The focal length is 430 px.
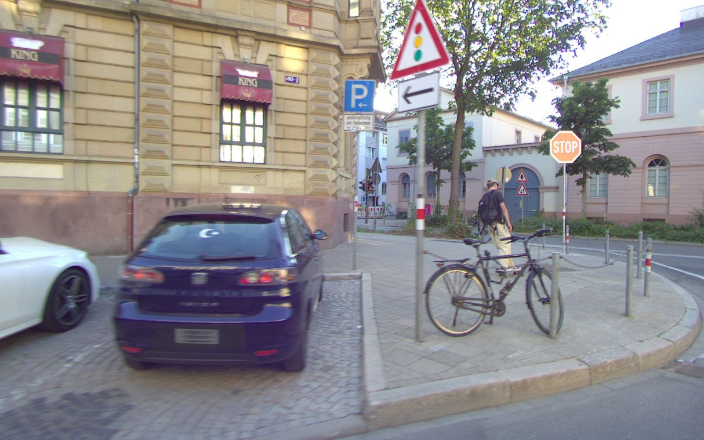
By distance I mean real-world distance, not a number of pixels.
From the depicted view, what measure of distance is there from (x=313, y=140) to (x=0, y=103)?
654 centimetres

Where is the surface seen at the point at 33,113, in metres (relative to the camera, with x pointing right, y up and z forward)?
(-6.53, 2.10, 8.62)

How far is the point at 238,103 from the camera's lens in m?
10.3

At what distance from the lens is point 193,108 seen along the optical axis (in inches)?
385

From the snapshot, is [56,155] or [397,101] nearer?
[397,101]

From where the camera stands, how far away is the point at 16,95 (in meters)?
8.51

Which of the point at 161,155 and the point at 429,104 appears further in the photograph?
the point at 161,155

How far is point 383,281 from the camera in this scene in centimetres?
691

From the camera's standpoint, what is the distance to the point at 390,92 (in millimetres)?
4397

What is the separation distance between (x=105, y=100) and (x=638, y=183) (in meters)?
28.3

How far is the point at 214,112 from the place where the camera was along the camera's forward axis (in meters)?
9.98

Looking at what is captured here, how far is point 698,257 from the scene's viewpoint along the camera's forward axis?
1206 cm

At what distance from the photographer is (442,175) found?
35.2 metres

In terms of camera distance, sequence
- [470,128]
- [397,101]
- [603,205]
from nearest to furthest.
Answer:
[397,101] < [603,205] < [470,128]

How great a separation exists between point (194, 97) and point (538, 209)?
87.3 ft

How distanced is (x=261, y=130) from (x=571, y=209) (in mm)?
24551

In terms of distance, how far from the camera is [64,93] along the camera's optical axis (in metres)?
8.71

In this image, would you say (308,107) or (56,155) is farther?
(308,107)

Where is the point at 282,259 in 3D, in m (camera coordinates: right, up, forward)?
(-0.57, -0.31, 3.50)

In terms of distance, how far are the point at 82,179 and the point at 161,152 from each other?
1.67 metres

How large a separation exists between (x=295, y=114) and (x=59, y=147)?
519 centimetres

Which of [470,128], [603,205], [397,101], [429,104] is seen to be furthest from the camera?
[470,128]

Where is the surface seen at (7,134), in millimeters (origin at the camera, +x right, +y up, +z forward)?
(-6977, 1652, 8496)
